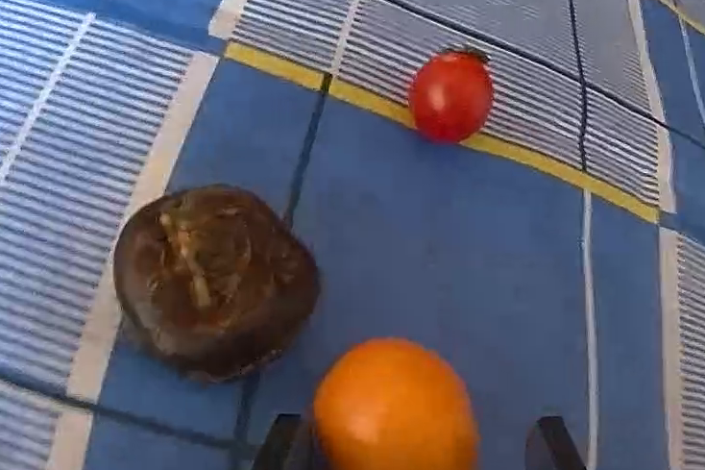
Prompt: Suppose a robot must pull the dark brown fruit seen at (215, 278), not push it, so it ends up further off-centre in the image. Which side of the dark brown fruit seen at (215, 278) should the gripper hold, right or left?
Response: Left.

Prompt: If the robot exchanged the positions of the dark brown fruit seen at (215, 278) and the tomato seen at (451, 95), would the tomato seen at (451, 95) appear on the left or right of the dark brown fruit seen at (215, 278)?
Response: Left.

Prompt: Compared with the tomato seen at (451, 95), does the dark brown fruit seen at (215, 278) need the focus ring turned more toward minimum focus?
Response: Yes.

